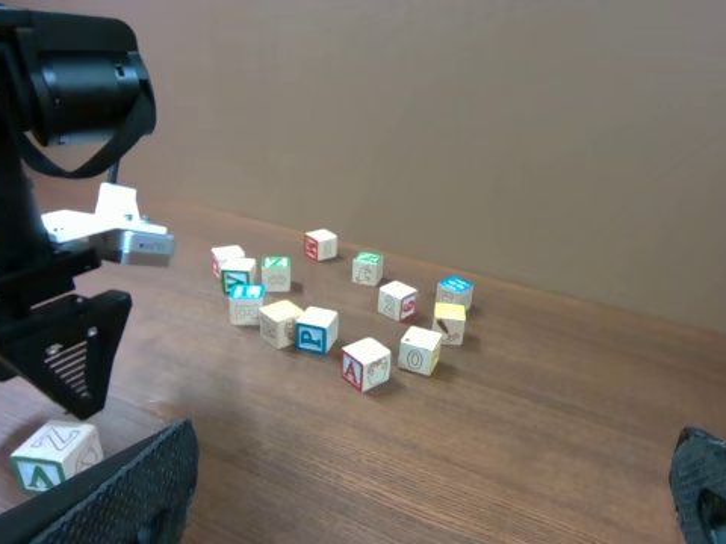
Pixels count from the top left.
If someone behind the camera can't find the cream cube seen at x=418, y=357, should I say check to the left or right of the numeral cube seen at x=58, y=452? Right.
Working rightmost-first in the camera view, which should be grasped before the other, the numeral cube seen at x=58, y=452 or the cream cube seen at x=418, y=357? The cream cube.
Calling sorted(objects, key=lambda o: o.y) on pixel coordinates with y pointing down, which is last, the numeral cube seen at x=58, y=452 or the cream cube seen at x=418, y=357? The numeral cube.
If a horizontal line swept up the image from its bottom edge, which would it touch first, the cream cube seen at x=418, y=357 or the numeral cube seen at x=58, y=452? The numeral cube.
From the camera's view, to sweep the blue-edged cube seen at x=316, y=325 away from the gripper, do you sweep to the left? Yes.
